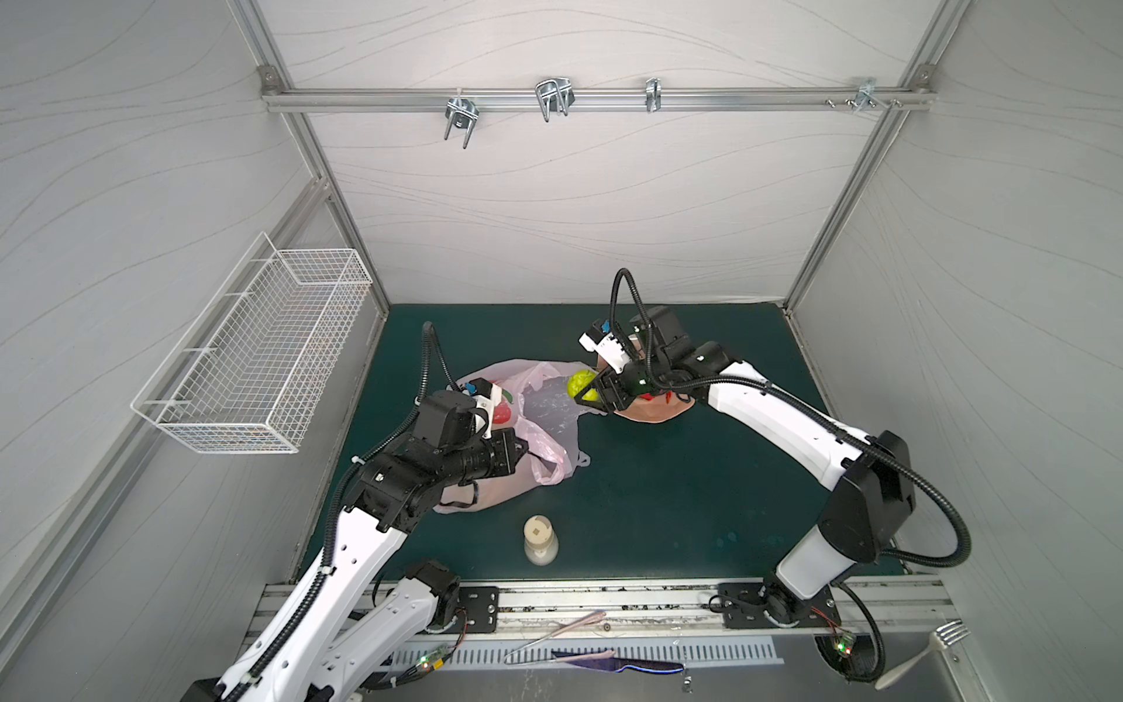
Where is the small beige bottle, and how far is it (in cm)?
(541, 547), 74.6 cm
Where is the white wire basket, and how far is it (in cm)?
(252, 368), 70.3 cm
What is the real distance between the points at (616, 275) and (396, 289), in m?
0.816
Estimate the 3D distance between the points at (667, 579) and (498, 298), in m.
0.826
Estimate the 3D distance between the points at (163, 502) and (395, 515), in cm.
40.0
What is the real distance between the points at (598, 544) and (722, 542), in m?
0.242
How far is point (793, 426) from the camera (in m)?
0.502
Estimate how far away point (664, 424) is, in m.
0.921
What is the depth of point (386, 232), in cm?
107.9
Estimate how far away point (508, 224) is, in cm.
107.2
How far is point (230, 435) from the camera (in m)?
0.566
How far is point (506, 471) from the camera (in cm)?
60.3
